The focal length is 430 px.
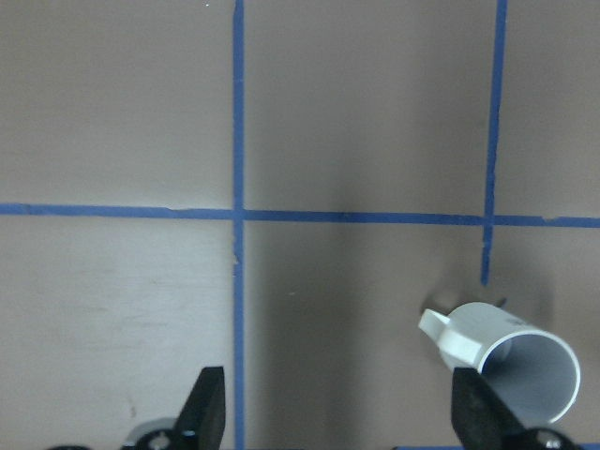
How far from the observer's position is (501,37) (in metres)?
0.406

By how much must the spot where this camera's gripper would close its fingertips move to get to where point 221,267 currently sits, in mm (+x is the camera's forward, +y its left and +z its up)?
(251, 89, 19)

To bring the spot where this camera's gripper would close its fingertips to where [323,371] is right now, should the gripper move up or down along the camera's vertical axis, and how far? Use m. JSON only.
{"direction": "down", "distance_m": 0.085}

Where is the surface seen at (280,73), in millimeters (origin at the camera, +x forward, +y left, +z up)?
(397, 20, 140)

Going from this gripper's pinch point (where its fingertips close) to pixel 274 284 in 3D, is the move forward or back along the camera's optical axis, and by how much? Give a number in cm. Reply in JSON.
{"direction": "forward", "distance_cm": 25.5}

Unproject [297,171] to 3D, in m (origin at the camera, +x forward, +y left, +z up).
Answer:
(0.407, 0.005, 0.052)

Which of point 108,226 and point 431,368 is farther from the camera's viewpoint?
point 431,368

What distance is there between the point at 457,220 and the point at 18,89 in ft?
1.380

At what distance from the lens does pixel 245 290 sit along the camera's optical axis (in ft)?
1.359

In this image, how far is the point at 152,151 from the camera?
397 millimetres

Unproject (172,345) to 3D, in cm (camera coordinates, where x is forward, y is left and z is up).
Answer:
(41.5, 12.5, -11.3)

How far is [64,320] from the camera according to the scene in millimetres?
407

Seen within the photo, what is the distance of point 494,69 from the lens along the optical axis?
409 millimetres

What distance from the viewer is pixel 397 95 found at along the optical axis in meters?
0.405

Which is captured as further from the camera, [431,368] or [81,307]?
[431,368]

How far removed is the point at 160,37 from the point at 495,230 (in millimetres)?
360

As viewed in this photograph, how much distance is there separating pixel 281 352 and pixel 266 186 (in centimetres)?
16.2

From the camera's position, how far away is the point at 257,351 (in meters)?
0.421

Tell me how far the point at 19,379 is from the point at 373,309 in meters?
0.344

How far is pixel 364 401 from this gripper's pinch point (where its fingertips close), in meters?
0.301

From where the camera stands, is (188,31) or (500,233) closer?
(188,31)

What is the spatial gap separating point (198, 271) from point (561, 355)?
321 millimetres

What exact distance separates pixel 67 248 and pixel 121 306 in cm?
7.2

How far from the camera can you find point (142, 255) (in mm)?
405

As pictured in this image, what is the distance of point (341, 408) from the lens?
17.02 inches
